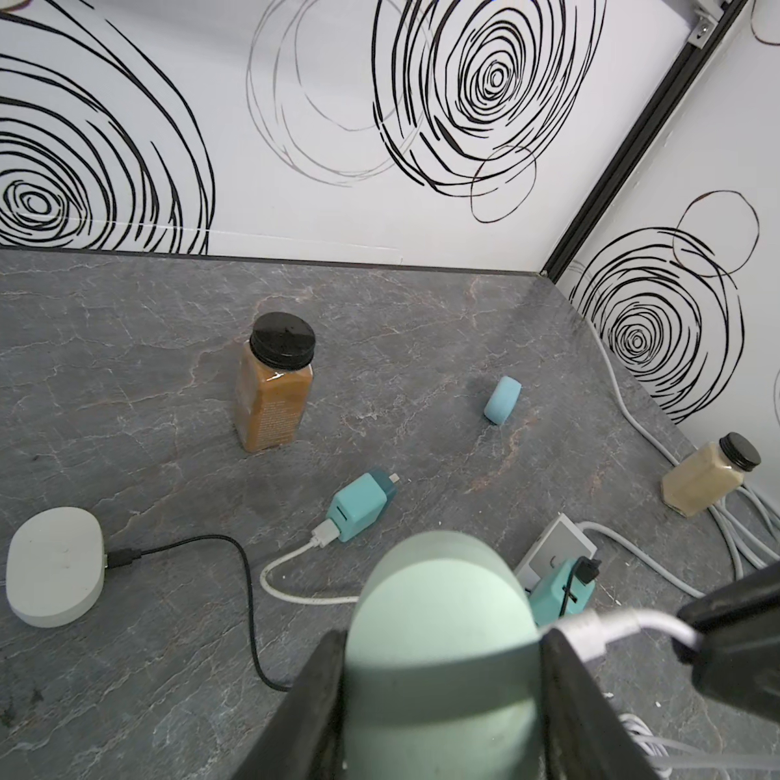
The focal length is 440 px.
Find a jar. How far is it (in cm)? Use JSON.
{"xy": [273, 375], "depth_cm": 30.4}
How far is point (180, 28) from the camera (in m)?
0.37
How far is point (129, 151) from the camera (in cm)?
41.4
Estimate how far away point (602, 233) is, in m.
0.80
